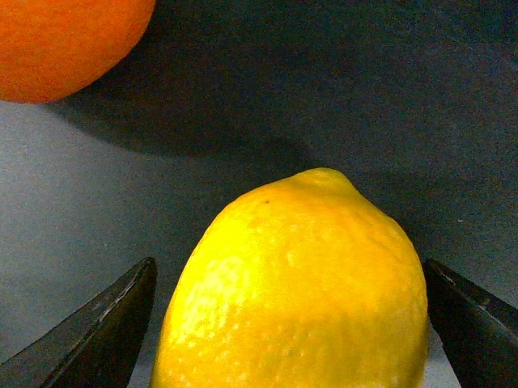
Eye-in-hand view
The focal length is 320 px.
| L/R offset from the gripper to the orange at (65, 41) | Left: 0.056 meters |
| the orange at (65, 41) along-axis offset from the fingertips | 0.013 meters |
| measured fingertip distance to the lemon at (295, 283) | 0.038 meters |
